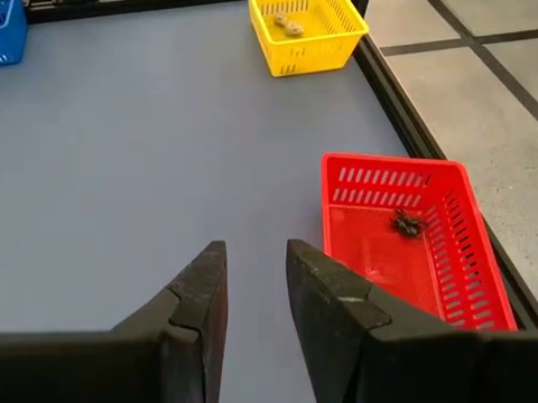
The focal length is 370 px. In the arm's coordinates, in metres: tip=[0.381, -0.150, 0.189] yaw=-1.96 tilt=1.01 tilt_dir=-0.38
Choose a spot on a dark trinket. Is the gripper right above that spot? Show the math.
Dark trinket: at (408, 223)
Going straight down, the gripper lands at: (242, 386)
Error right in the image ≈ 0.150 m
Error up in the image ≈ 0.125 m
Image right, in the arm's axes = (cos(yaw), sin(yaw)) = (cos(-1.96), sin(-1.96)) = (-0.379, -0.925)
Image up, in the arm's axes = (-sin(yaw), cos(yaw)) = (0.925, -0.379)
Move = error right × image right + error up × image up = 0.150 × (-0.379, -0.925) + 0.125 × (0.925, -0.379) = (0.059, -0.186) m
New position = tip + move = (0.381, -0.150) + (0.059, -0.186) = (0.440, -0.336) m
Length of the move = √(0.059² + (-0.186)²) = 0.195 m
Lined up (within 0.02 m)? 0.195 ≥ 0.02, so no
